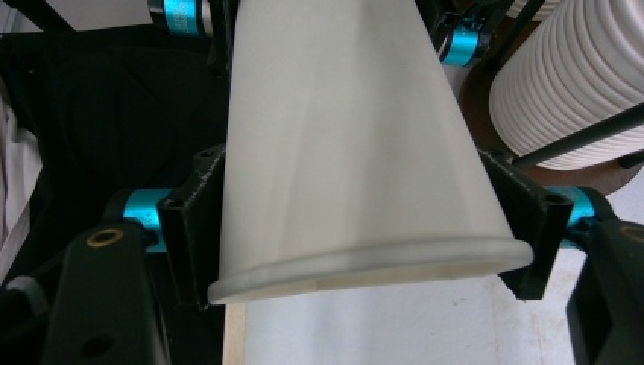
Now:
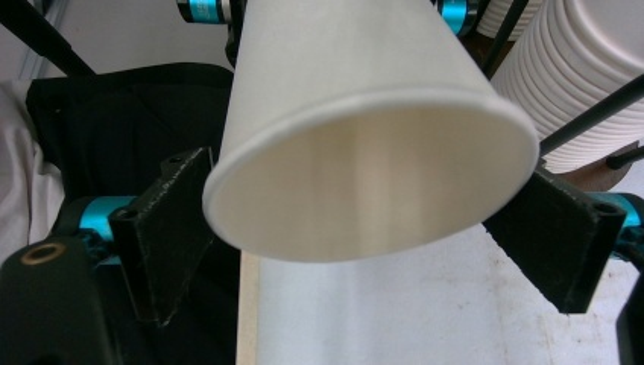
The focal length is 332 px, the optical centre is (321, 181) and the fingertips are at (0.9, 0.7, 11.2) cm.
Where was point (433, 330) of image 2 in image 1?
[426, 326]
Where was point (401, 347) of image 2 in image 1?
[393, 342]
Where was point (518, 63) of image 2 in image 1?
[542, 51]
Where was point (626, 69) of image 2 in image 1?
out of view
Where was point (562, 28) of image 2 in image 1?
[603, 16]
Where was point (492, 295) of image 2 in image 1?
[488, 292]
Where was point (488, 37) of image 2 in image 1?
[509, 17]
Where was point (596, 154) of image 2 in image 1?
[612, 155]
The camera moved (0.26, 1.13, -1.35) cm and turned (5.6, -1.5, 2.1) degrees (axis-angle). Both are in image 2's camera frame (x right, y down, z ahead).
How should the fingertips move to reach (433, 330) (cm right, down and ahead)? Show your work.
In image 1: (426, 326)
Lens distortion: small
Without the rotation = (426, 326) rotated by (-5.6, 1.5, -2.1) degrees = (447, 364)
Parallax in y = 364 - 330 = 34 px
Pixels from centre = 364 - 181 = 183 px
Depth = (focal length * move down - pixels from centre * move ahead) / parallax = (332 * 1.13 - 183 * (-1.35)) / 34 = (375.16 - (-247.05)) / 34 = 622.21 / 34 = 18.3 cm
Right of the camera = (x - centre x) * depth / focal length = (433 - 321) * 18.3 / 332 = 6.2 cm
Down from the camera = (y - centre y) * depth / focal length = (330 - 181) * 18.3 / 332 = 8.2 cm
Offset = (right, down, depth) - fingertips = (6.2, 8.2, 18.3) - (0.9, 0.7, 11.2) = (5.3, 7.5, 7.1) cm
Would closing now pinch that exact spot? no
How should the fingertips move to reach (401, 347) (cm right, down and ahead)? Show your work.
In image 1: (393, 342)
Lens distortion: small
Without the rotation = (393, 342) rotated by (-5.6, 1.5, -2.1) degrees = (413, 382)
Parallax in y = 382 - 347 = 35 px
Pixels from centre = 382 - 181 = 201 px
Depth = (focal length * move down - pixels from centre * move ahead) / parallax = (332 * 1.13 - 201 * (-1.35)) / 35 = (375.16 - (-271.35)) / 35 = 646.51 / 35 = 18.5 cm
Right of the camera = (x - centre x) * depth / focal length = (401 - 321) * 18.5 / 332 = 4.5 cm
Down from the camera = (y - centre y) * depth / focal length = (347 - 181) * 18.5 / 332 = 9.2 cm
Offset = (right, down, depth) - fingertips = (4.5, 9.2, 18.5) - (0.9, 0.7, 11.2) = (3.6, 8.5, 7.3) cm
Would closing now pinch that exact spot? no
